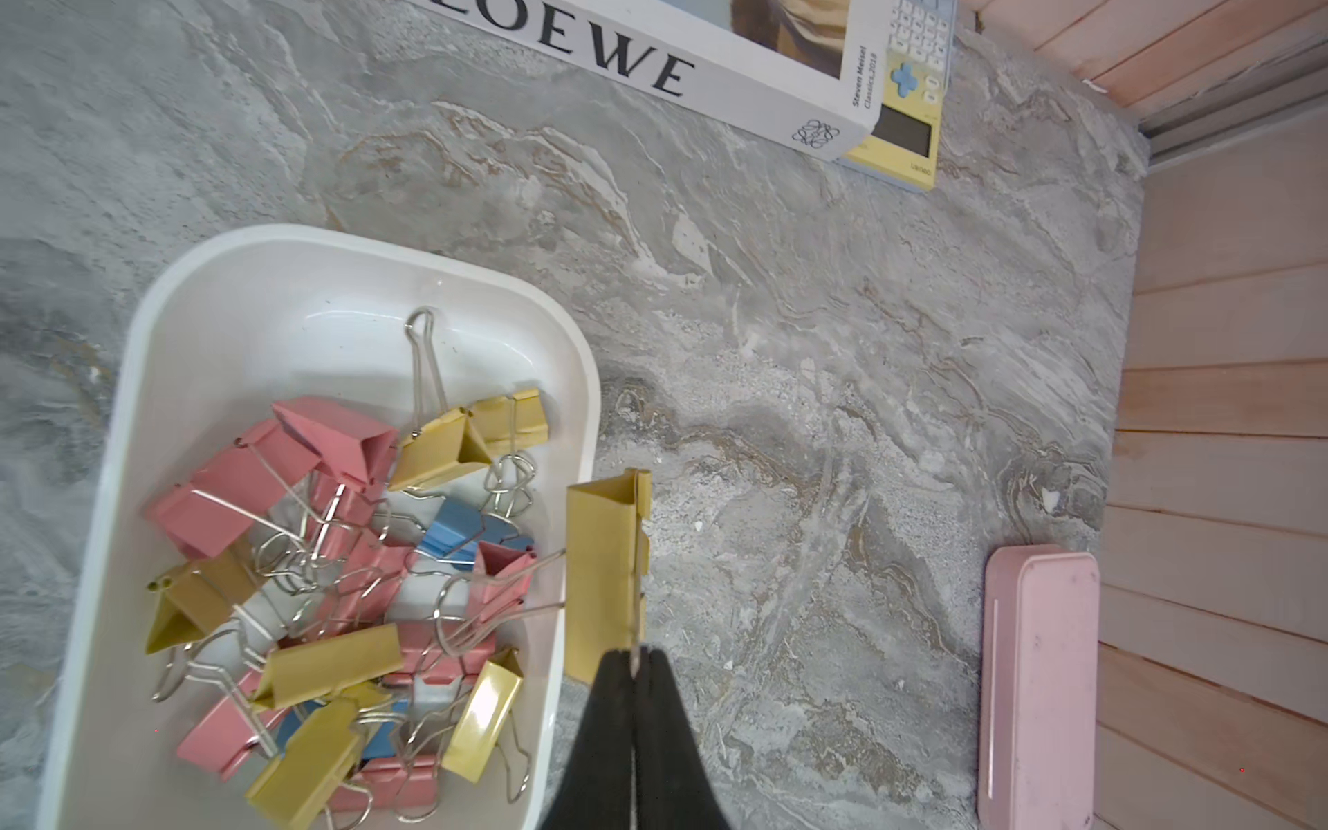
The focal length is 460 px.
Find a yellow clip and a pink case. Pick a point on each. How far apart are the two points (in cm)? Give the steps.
Yellow clip: pixel (495, 689), depth ~ 22.5 cm
Pink case: pixel (1039, 609), depth ~ 33.7 cm
Offset in the image plane ~ 36.2 cm
Depth offset = 33.7 - 22.5 = 11.2 cm
Distance = sqrt(offset in the image plane**2 + depth offset**2) = sqrt(36.2**2 + 11.2**2) = 37.9 cm
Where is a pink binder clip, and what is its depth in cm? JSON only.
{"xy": [353, 439], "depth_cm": 19.8}
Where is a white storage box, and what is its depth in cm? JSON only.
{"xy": [274, 315], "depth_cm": 20.5}
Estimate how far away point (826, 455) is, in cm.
31.5
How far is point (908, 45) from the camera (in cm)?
31.3
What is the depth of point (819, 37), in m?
0.26
